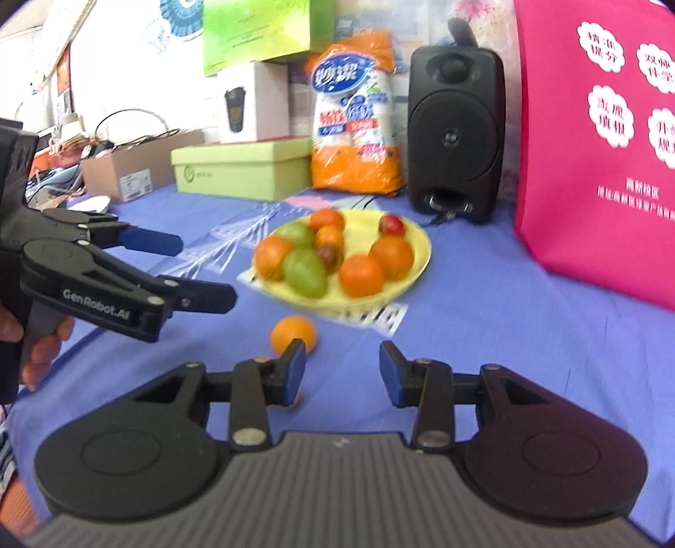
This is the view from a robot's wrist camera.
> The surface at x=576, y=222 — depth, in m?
0.247 meters
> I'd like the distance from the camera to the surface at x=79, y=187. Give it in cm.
80.9 centimeters
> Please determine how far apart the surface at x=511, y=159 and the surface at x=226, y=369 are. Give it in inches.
18.9 inches
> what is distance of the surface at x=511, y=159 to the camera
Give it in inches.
16.5 inches
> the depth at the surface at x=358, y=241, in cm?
35.9 centimeters
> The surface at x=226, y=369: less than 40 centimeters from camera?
yes
